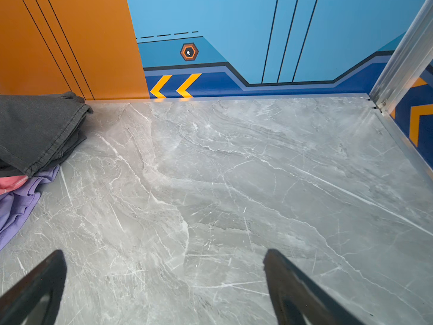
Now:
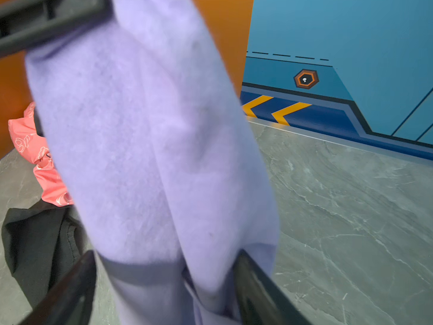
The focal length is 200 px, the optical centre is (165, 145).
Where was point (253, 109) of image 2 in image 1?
[160, 91]
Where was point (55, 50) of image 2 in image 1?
moved
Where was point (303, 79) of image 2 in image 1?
[187, 53]
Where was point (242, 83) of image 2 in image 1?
[143, 69]
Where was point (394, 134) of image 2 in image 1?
[263, 81]
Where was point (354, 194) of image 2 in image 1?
[243, 132]
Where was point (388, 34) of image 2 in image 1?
[227, 1]
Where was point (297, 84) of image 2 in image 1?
[184, 58]
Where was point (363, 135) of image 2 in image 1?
[244, 88]
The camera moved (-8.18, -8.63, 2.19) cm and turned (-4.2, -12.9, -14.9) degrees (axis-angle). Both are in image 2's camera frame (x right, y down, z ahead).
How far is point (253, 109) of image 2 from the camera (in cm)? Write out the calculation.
Same point in image 1: (160, 91)
Lens distortion: small
With the camera's turn undone = (160, 91) rotated by (4.2, 12.9, 14.9) degrees = (222, 80)
Parallax in x = 222 - 253 = -31 px
Pixels from centre = 222 - 165 = 57 px
Depth = (focal length * move right - pixels from centre * move ahead) / parallax = (200 * (-8.18) - 57 * 2.19) / (-31) = (-1636 - 124.83) / (-31) = -1760.83 / (-31) = 56.8 cm
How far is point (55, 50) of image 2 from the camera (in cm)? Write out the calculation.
Same point in image 1: it moved, so can't triangulate
Depth ~ 6.1 cm
